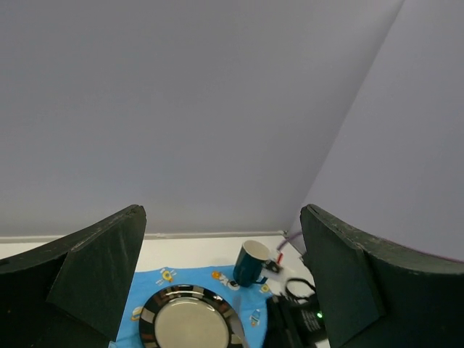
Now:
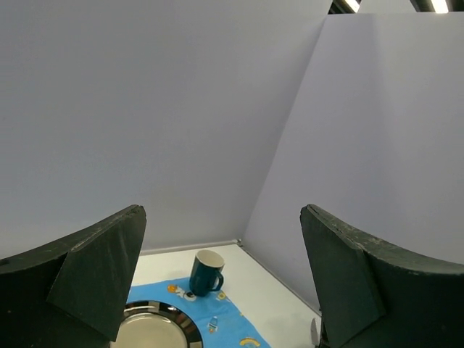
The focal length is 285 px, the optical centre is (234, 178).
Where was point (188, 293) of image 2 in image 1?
[232, 282]
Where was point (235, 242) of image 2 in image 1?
[282, 233]
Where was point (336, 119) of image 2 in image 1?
[409, 111]
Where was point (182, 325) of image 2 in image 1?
[224, 315]
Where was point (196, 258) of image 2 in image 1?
[243, 248]
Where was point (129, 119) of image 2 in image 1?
[185, 102]
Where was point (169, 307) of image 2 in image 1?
[213, 295]
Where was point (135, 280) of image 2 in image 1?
[179, 264]
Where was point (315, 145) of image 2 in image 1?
[380, 138]
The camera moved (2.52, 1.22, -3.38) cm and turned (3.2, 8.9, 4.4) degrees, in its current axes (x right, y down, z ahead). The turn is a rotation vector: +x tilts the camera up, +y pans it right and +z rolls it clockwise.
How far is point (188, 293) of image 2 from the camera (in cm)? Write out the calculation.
In image 1: (232, 282)
Lens distortion: small
Corrected for the turn = (232, 282) rotated by (-3.2, -8.9, -4.4) degrees = (196, 303)
Shift in y = 303 - 293 = 10 px
Pixels from centre = 303 - 178 = 125 px
Depth = (focal length * move down - pixels from centre * move ahead) / shift = (285 * 1.22 - 125 * (-3.38)) / 10 = (347.7 - (-422.5)) / 10 = 770.2 / 10 = 77.0 cm
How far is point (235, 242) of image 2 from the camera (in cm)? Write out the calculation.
In image 1: (282, 233)
Lens distortion: small
Corrected for the turn = (282, 233) rotated by (-3.2, -8.9, -4.4) degrees = (242, 247)
Shift in x = 242 - 235 = 7 px, too small to triangulate
Depth: about 118.4 cm
